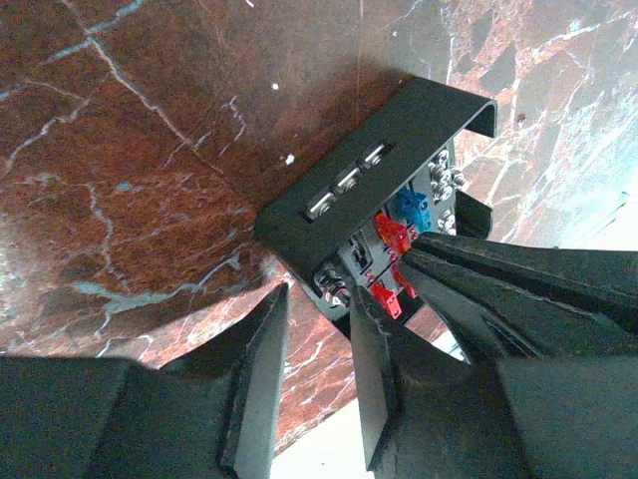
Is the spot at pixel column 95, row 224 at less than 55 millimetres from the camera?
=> no
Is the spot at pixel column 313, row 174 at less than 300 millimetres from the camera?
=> yes
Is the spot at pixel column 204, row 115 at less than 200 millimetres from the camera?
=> yes
